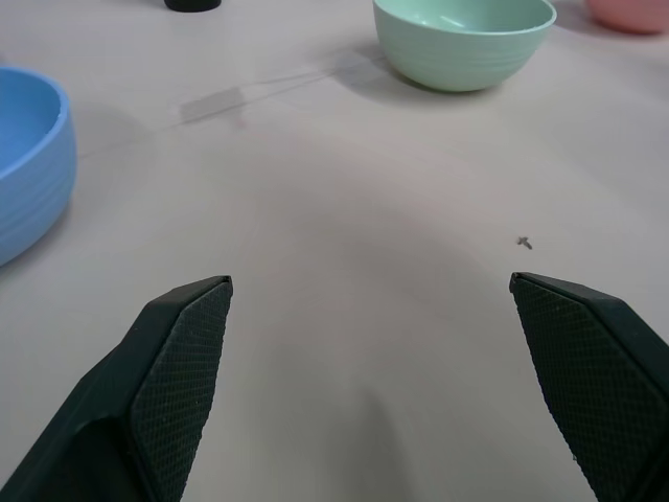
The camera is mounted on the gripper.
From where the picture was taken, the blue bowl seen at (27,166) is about 0.162 meters away.
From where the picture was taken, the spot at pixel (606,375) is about 0.067 meters away.
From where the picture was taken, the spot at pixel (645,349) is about 0.063 meters away.
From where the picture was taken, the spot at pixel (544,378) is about 0.088 meters away.
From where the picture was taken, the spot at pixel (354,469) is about 0.133 meters away.
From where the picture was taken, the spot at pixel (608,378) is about 0.066 meters away.
